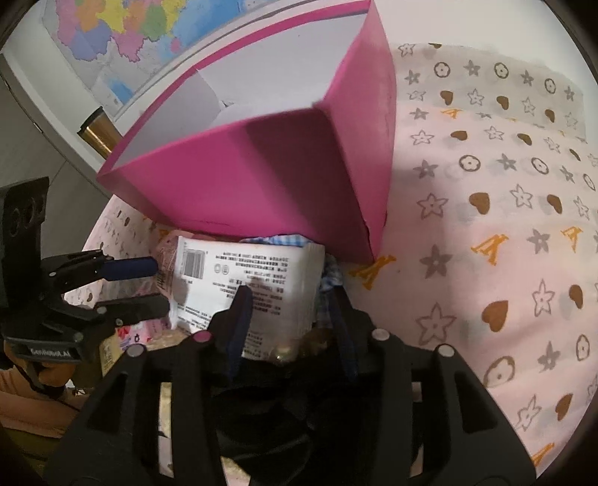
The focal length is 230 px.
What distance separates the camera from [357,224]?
9.4 cm

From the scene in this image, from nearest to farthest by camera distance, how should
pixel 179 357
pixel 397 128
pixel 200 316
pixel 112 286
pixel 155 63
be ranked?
pixel 179 357
pixel 200 316
pixel 397 128
pixel 112 286
pixel 155 63

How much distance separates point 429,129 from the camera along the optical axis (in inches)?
6.47

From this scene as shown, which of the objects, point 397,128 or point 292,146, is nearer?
point 292,146

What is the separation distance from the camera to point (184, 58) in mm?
298

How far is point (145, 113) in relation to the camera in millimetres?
238

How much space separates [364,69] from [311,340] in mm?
131

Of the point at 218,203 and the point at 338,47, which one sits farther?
the point at 338,47

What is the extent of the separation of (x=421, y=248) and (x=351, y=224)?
2.34 inches

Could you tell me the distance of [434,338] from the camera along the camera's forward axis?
0.304 feet

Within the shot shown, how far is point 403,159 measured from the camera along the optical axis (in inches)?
6.34

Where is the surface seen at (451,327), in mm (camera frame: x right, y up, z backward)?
(84, -48, -91)

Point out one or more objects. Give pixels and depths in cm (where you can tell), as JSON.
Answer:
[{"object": "blue checked cloth", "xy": [283, 241], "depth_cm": 12.7}, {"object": "barcode", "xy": [194, 264], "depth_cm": 15.6}, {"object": "gold tumbler", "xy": [99, 131]}]

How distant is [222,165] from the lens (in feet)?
0.285

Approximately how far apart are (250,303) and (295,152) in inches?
2.87

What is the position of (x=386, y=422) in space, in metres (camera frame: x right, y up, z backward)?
(0.024, -0.046, -0.039)

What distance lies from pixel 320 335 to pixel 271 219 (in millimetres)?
66

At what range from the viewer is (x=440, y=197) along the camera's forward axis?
5.16 inches
